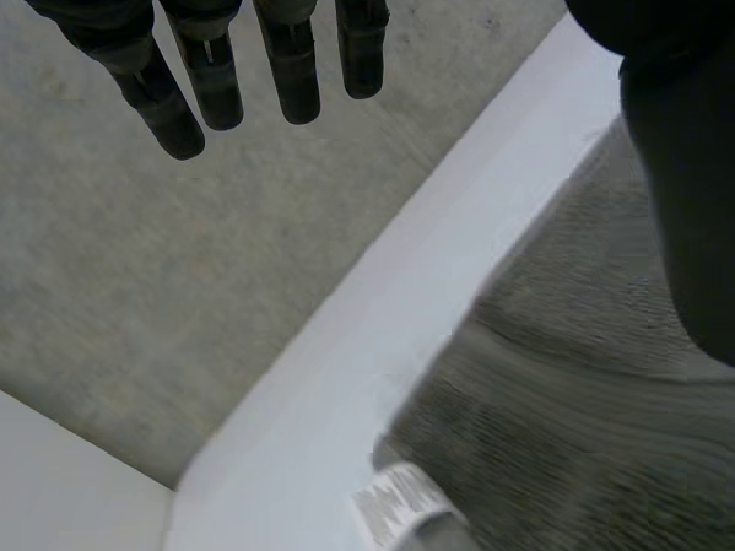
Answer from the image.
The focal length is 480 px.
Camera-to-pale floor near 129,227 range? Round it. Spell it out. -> Fifty-nine centimetres
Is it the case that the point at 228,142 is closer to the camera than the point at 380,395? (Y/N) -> N
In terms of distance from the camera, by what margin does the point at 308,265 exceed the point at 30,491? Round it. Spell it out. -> Eighteen centimetres
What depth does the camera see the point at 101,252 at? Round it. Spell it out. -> Fifty-eight centimetres
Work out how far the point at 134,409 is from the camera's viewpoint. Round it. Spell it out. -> Sixty-two centimetres
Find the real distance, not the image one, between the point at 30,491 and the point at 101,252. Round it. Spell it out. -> Twenty-seven centimetres
